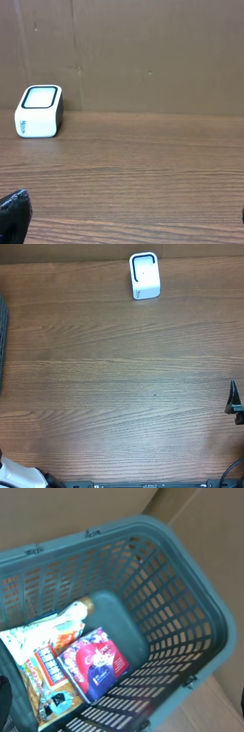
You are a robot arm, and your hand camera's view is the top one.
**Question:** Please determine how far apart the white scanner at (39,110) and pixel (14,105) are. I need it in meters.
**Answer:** 0.223 meters

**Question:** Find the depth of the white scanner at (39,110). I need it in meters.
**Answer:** 0.500 meters

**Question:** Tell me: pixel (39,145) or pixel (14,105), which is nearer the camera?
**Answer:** pixel (39,145)

